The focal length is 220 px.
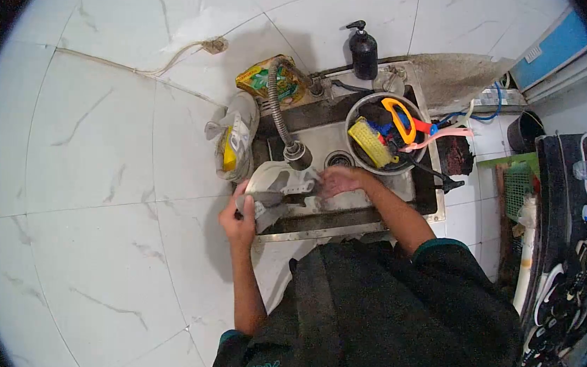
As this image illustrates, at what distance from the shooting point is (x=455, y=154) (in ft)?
3.358

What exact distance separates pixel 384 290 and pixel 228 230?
0.310m

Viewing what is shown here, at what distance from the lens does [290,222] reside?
0.829 m

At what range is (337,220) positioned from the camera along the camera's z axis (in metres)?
0.805

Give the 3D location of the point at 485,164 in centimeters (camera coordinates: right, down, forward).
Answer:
(119.7, -14.1, 95.0)

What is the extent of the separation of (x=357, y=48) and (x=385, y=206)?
366 millimetres

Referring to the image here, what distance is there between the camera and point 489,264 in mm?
885

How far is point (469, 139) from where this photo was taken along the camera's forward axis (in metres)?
0.996

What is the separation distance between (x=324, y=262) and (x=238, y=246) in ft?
0.569

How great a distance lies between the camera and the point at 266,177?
1.470ft

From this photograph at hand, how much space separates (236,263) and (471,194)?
4.579 ft

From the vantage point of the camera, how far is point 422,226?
36.7 centimetres

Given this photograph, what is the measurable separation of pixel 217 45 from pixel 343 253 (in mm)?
480

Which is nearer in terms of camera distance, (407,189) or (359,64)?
(359,64)

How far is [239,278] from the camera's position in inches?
16.04

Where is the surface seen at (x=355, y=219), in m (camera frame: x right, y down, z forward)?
(0.239, 0.137, 0.805)

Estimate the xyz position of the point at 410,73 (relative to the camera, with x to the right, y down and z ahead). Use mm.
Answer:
(321, -313, 482)

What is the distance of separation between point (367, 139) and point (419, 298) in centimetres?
35.5

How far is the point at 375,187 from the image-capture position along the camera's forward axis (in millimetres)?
480
